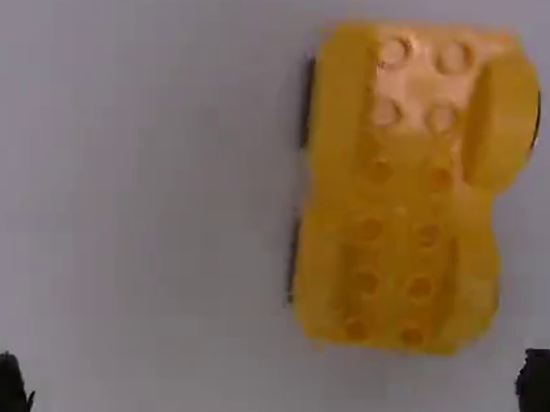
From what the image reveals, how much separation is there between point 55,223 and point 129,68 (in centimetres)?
6.0

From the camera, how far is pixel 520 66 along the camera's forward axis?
0.129 meters

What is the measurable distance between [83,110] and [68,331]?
82 millimetres

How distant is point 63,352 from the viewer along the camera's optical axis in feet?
0.628

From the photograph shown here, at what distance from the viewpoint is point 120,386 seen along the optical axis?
7.62 inches

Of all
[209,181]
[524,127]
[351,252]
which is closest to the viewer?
[524,127]

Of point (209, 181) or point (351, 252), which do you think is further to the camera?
point (209, 181)

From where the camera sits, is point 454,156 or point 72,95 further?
point 72,95

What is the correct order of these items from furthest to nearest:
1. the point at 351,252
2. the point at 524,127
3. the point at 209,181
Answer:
the point at 209,181, the point at 351,252, the point at 524,127

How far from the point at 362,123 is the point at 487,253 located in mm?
49

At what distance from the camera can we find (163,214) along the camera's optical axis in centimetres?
17.4

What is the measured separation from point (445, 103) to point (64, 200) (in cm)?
12.6

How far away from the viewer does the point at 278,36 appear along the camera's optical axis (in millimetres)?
155

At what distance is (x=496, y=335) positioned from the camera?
17.6cm

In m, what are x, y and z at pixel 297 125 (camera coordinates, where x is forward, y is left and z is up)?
(0.162, -0.007, 0.026)

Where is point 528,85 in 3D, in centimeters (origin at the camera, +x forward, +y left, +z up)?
(12.7, -6.3, 3.0)

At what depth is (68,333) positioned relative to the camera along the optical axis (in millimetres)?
189

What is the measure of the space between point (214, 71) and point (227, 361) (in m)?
0.102

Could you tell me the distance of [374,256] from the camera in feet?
0.479

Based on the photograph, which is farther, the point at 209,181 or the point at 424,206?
the point at 209,181

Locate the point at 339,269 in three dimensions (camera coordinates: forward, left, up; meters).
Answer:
(0.145, -0.018, -0.018)

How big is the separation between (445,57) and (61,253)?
0.462 feet

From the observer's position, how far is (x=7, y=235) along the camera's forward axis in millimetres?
180
